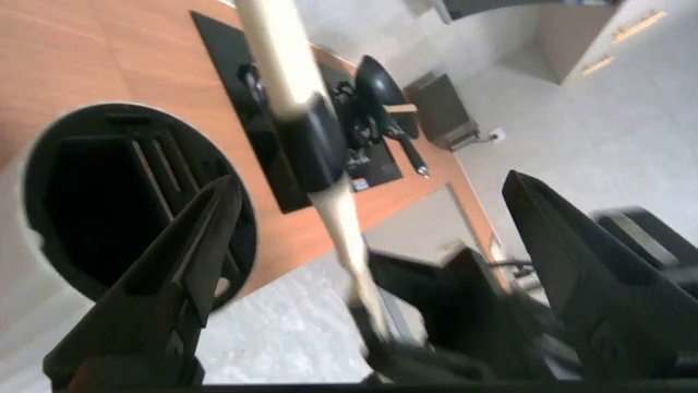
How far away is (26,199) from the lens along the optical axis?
162 mm

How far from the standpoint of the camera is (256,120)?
2.307 feet

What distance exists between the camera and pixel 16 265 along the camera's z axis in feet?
0.572

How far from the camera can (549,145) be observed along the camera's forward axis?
1.778 meters

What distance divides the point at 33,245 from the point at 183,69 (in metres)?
0.494

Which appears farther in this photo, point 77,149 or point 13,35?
point 13,35

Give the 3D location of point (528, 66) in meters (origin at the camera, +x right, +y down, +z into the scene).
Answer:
(0.881, -0.669, 1.726)

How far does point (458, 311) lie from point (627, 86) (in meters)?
1.912

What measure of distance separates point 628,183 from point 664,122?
0.293 meters

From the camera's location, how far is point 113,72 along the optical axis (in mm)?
460

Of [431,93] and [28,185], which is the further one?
[431,93]

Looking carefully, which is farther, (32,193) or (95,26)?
(95,26)

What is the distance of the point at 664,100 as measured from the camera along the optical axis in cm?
152.4

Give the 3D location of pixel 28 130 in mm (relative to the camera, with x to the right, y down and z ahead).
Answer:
(-316, -72, 346)

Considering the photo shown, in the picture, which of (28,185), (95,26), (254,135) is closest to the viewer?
(28,185)

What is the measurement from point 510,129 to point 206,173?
6.132ft

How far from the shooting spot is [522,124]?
1789mm

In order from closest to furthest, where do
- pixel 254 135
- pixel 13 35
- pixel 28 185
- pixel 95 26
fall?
pixel 28 185
pixel 13 35
pixel 95 26
pixel 254 135

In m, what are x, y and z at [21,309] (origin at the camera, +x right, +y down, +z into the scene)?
(-0.178, 0.058, 0.190)

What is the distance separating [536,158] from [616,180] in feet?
1.190

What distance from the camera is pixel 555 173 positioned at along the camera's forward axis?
5.979 feet

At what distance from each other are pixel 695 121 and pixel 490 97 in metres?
0.870

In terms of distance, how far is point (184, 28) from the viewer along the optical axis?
2.055ft
